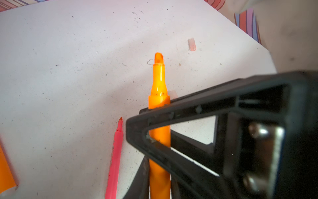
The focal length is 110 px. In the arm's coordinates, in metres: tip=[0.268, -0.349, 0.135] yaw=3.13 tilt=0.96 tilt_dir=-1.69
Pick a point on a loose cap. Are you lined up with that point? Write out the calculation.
Loose cap: at (192, 44)
Where the gripper would land if it went straight down: (148, 161)
Error right in the picture ≈ 0.116 m
Error up in the picture ≈ 0.283 m
Picture right, in the arm's axes = (cos(yaw), sin(yaw)) = (cos(3.13), sin(3.13)) = (-1.000, 0.012)
Picture up, in the arm's axes = (-sin(yaw), cos(yaw)) = (-0.012, -1.000)
Move = error right · picture right + error up · picture up = 0.116 · (-1.000, 0.012) + 0.283 · (-0.012, -1.000) = (-0.119, -0.282) m
New position = tip + move = (0.268, -0.349) + (-0.119, -0.282) = (0.149, -0.631) m
Distance to move = √((-0.119)² + (-0.282)²) = 0.306 m
Lined up (within 0.02 m)? 0.306 ≥ 0.02, so no
